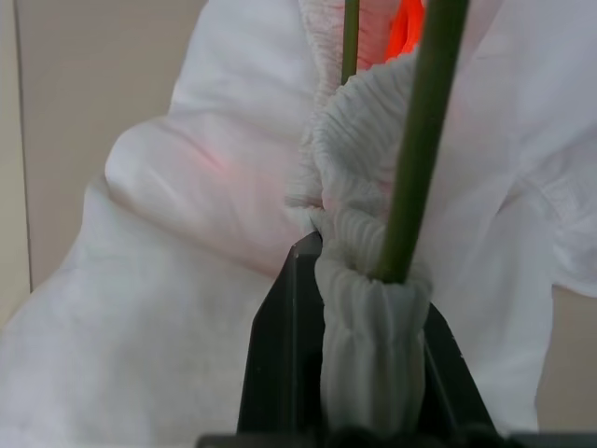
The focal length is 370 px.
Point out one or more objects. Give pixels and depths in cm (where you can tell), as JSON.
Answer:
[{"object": "thin wire hanger", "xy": [417, 140]}, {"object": "gathered waistband", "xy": [368, 234], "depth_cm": 6.5}]

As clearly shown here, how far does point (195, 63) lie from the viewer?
161 mm

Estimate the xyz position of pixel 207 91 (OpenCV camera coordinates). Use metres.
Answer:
(-0.040, -0.058, 0.158)

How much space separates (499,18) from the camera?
12.9 centimetres

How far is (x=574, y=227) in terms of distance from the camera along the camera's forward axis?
13.7cm

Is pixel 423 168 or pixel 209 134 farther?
pixel 209 134

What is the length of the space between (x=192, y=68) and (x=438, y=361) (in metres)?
0.153

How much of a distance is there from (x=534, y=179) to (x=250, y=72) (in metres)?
0.120

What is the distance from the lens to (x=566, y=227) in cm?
13.8

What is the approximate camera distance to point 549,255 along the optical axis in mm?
140

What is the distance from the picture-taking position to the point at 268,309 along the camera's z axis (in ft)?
0.214

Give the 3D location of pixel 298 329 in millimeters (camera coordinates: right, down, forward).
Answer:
(0, 17, 62)

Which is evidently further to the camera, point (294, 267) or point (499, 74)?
point (499, 74)

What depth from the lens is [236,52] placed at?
0.509 ft

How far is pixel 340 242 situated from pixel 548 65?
0.124m

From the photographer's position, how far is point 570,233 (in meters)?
0.138

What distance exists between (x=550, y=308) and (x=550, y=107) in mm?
76

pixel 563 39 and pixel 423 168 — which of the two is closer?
pixel 423 168
